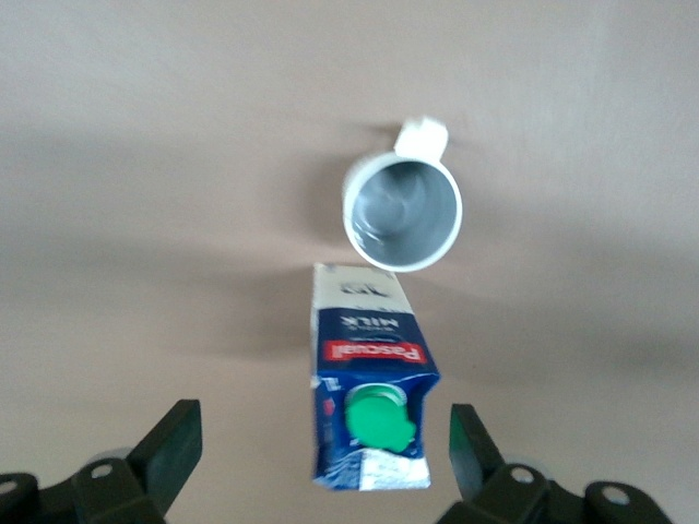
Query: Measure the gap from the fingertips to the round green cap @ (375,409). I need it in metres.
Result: 0.064
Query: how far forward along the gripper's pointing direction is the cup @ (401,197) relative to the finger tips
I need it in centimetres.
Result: 23.6
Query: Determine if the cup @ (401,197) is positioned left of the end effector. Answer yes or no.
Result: no
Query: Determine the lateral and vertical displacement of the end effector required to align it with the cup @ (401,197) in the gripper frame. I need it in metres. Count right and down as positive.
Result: [0.054, -0.106]
